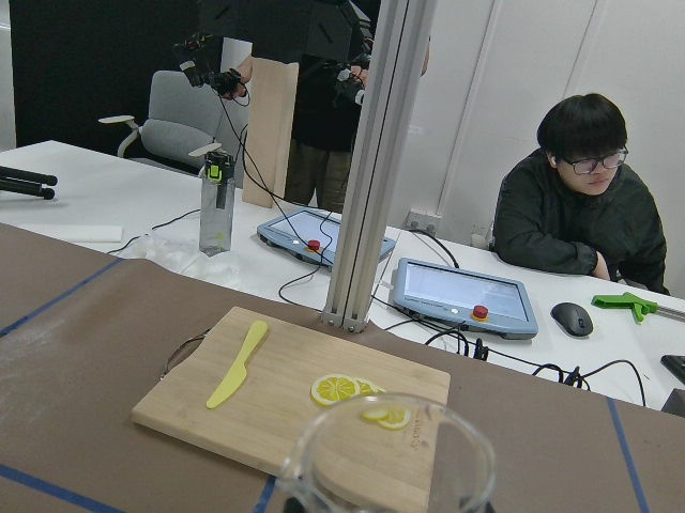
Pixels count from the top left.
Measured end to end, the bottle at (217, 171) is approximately 22 cm.
